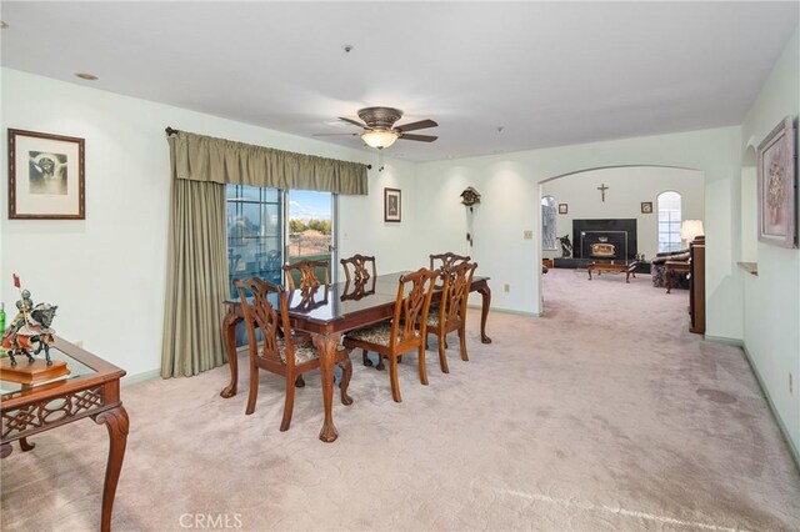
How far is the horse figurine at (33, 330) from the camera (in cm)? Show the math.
Endpoints: (32, 306), (32, 362)
True size ≈ 22.1 cm
Apparent size = 362 − 306 = 56 px
Focal length ≈ 430 px
Distance = focal length × true size ÷ apparent size = 430 × 22.1 ÷ 56 = 169.7 cm
